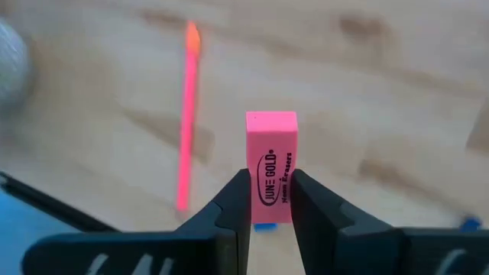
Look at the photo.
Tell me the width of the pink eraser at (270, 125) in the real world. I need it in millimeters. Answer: 18
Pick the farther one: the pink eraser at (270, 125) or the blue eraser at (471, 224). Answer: blue eraser
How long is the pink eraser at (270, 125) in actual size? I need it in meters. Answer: 0.047
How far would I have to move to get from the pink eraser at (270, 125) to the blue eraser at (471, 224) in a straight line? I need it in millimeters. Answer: 190
